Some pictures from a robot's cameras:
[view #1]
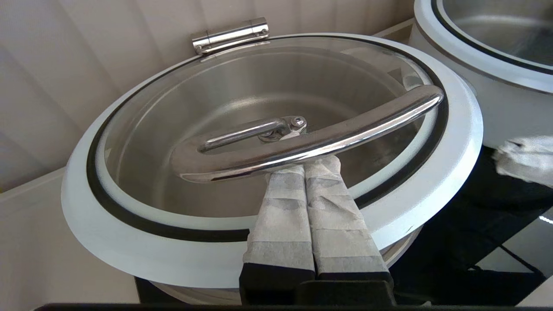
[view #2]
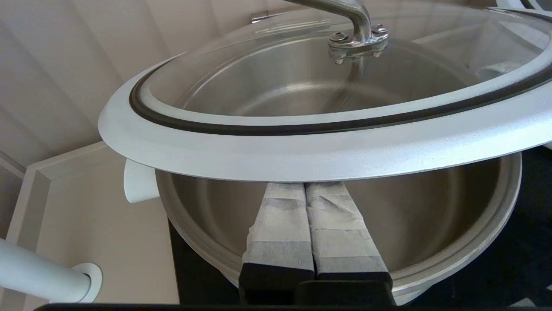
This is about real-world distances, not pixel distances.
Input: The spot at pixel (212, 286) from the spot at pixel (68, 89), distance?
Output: 35 centimetres
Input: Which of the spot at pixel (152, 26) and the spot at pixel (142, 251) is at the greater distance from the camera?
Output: the spot at pixel (152, 26)
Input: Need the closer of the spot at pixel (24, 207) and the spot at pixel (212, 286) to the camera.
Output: the spot at pixel (212, 286)
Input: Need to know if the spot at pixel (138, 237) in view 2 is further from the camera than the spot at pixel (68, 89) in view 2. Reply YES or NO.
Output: NO
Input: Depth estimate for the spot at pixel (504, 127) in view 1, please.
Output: 35 centimetres
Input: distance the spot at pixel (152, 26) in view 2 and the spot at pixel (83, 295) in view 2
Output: 34 centimetres
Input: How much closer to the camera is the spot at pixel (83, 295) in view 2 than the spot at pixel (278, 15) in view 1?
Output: 17 centimetres
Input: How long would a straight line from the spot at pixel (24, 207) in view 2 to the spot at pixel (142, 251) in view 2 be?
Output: 19 centimetres
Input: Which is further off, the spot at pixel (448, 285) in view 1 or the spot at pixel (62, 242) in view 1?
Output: the spot at pixel (62, 242) in view 1
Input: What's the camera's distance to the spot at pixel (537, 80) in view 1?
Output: 29 centimetres
